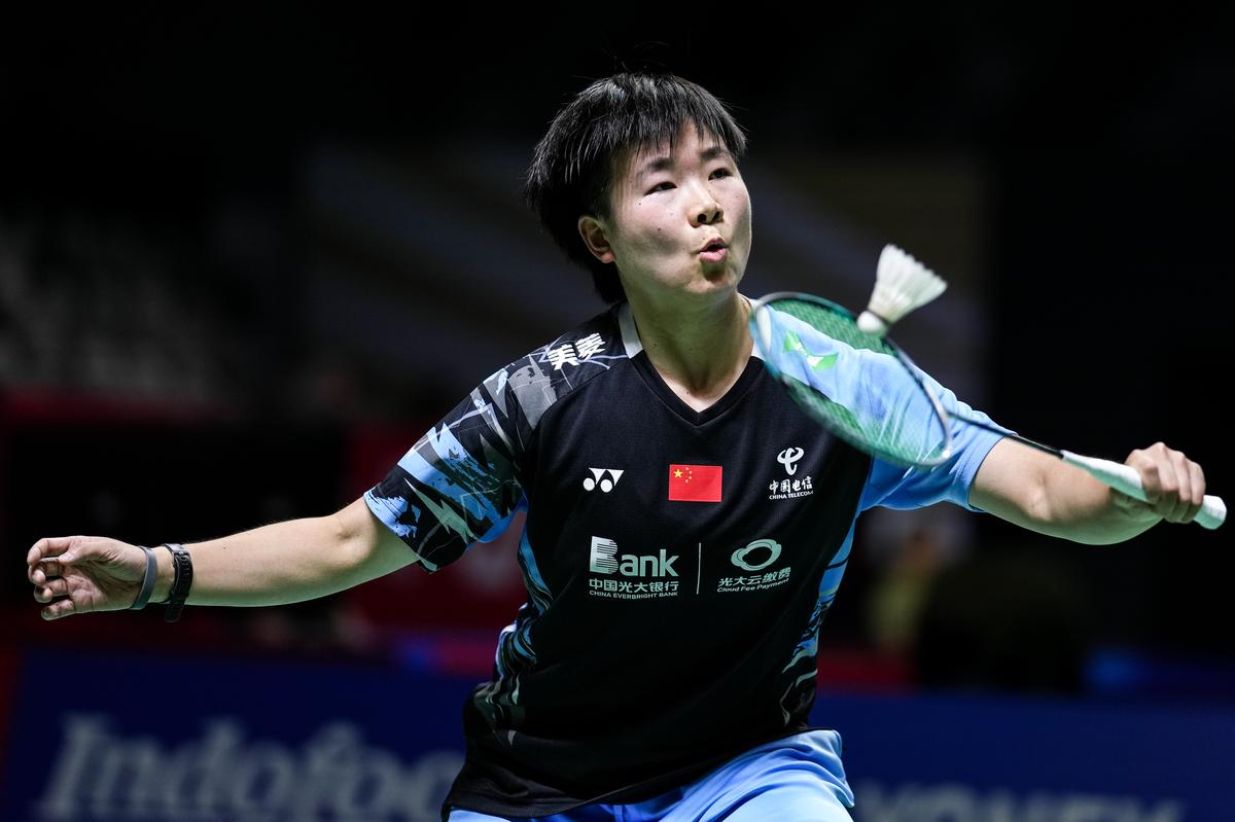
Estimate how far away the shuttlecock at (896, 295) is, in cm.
480.5
